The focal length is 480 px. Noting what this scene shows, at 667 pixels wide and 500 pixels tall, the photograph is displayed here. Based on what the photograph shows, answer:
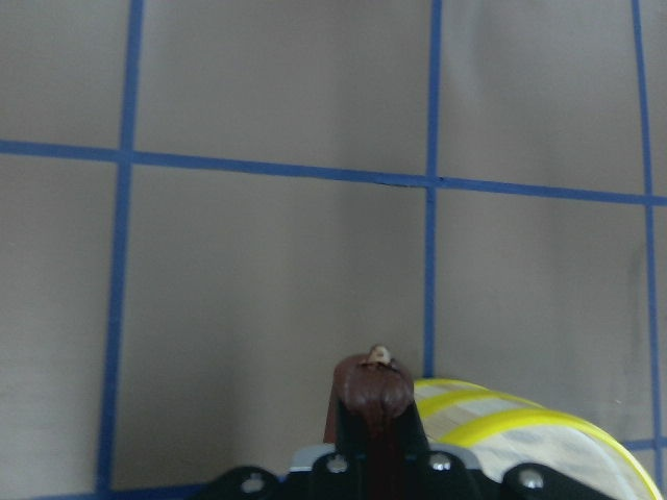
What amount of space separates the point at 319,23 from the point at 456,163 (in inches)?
6.58

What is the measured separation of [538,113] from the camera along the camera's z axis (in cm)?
45.7

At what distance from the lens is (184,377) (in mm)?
348

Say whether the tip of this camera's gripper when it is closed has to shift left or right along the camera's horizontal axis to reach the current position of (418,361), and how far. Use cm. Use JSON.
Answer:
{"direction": "right", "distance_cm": 5.5}

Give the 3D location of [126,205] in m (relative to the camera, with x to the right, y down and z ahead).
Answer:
(-0.153, -0.031, 0.348)

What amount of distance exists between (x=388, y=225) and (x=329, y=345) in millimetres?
110

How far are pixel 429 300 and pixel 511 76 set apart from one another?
22.7 centimetres

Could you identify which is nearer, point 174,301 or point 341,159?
point 174,301

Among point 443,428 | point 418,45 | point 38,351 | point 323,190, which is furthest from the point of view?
point 418,45

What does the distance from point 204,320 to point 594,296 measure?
355mm

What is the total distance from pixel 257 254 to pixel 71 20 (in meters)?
0.217

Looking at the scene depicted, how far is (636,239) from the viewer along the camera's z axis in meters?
0.476

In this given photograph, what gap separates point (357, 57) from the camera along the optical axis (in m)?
0.410

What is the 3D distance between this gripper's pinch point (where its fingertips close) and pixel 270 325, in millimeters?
218

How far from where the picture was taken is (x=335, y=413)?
6.10 inches

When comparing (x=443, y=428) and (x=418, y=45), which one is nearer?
(x=443, y=428)

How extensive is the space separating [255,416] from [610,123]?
1.424 ft

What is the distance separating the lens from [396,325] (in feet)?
1.304

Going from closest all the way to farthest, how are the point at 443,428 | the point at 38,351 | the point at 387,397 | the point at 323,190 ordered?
the point at 387,397 → the point at 443,428 → the point at 38,351 → the point at 323,190

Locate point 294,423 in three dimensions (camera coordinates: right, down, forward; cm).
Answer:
(-3.3, 13.3, 36.7)

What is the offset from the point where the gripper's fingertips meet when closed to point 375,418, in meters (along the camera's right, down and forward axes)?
(-0.001, -0.011, -0.026)

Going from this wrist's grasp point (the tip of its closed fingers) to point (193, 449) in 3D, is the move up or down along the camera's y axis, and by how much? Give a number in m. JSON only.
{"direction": "down", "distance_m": 0.085}

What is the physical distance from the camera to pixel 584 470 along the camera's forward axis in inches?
12.97

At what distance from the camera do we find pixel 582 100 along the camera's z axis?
47.3cm

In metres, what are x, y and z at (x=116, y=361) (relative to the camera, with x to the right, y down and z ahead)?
(-0.155, 0.079, 0.337)

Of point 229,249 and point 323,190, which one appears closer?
point 229,249

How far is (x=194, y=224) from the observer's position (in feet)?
1.183
